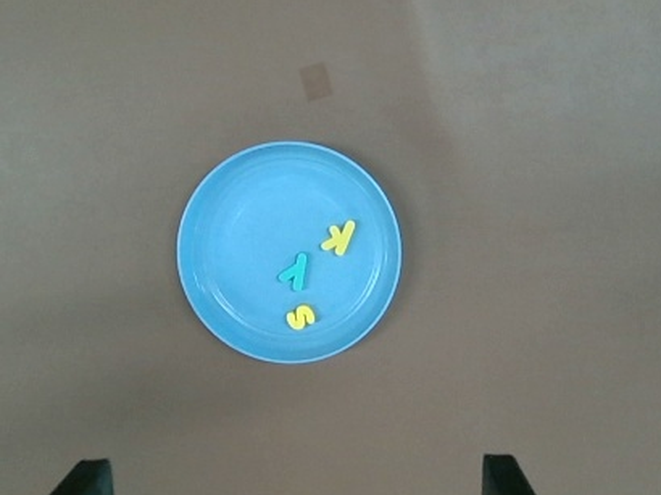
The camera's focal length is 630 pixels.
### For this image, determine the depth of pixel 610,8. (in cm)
54.0 cm

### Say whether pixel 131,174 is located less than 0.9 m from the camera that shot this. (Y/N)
Y

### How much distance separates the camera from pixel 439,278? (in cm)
57.6 cm

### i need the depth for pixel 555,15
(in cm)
54.2 cm

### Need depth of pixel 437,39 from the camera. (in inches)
21.5 in

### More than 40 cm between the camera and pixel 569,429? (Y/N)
Y

